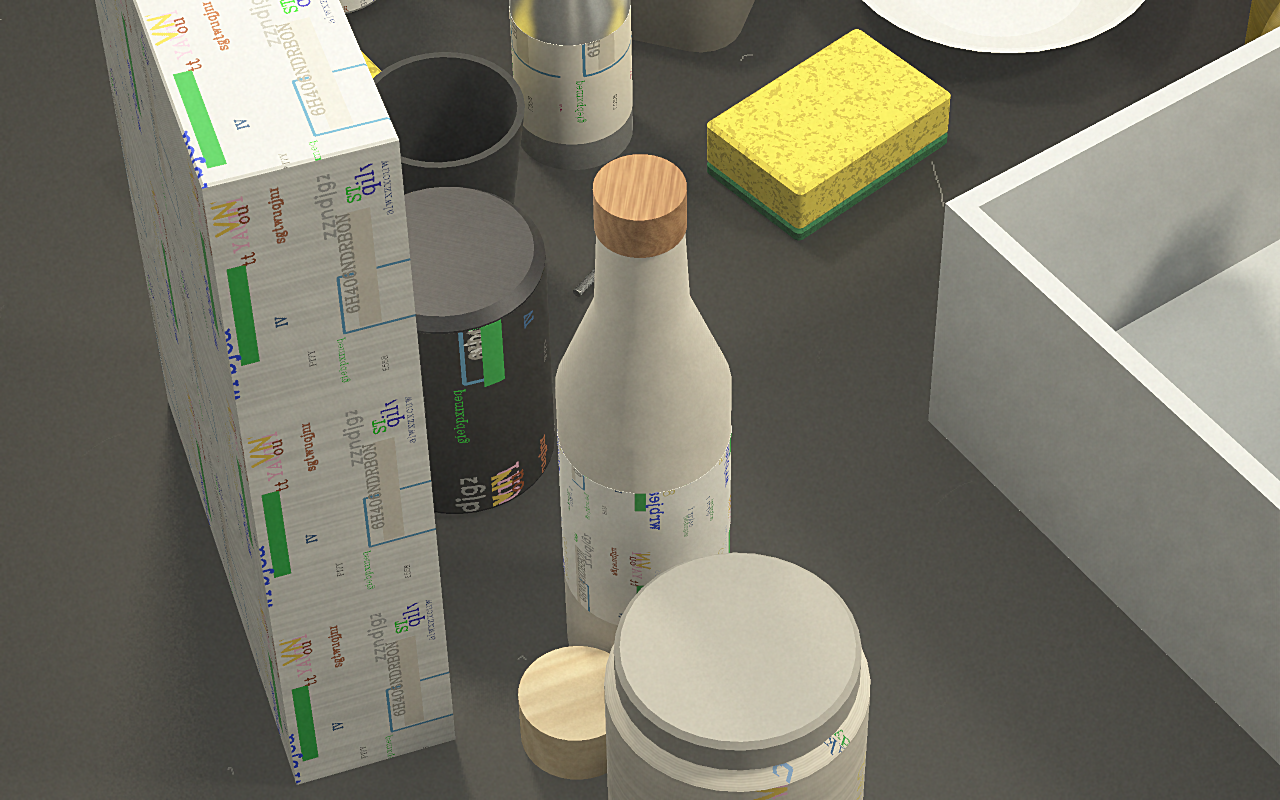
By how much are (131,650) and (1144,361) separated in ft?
1.266

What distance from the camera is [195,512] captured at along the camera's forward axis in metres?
1.256

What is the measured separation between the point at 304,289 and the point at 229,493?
15.6cm

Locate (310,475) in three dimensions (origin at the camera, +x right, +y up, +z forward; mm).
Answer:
(-106, -24, 1053)

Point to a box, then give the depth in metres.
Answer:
(292, 355), 1.010 metres

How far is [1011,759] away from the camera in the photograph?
1174 mm

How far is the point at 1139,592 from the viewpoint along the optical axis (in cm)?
120.1

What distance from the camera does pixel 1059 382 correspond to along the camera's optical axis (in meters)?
1.181

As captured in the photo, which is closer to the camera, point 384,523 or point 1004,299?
point 384,523

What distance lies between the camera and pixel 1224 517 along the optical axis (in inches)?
44.36

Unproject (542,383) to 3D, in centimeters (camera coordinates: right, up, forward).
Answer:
(-3.7, 0.6, 122.7)

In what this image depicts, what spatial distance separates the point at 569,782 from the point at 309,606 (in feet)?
0.425

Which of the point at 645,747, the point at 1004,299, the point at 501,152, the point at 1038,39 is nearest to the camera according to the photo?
the point at 645,747

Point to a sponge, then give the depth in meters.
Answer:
[827,134], 1.348 meters

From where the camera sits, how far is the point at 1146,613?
1204 mm

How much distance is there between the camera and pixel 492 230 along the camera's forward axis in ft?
3.938

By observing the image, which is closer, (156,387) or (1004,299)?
(1004,299)

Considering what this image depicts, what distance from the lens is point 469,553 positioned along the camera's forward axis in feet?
4.071

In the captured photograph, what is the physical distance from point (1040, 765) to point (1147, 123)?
244 mm
